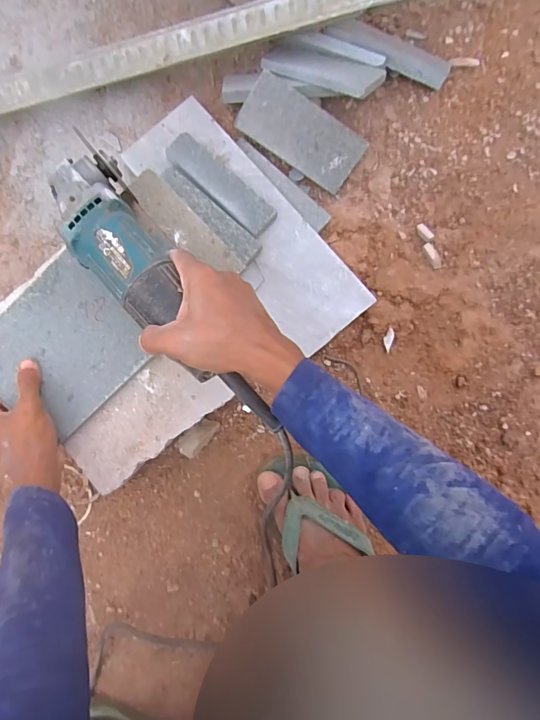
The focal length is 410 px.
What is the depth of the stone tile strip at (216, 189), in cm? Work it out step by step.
Edge pixels: (172, 142), (268, 226)
Physical size ≈ 15.2 cm
Apparent size = sqrt((268 - 172)^2 + (226 - 142)^2) = 128 px
Distance from the camera = focal length * physical size / apparent size = 410 * 15.2 / 128 = 48.7 cm
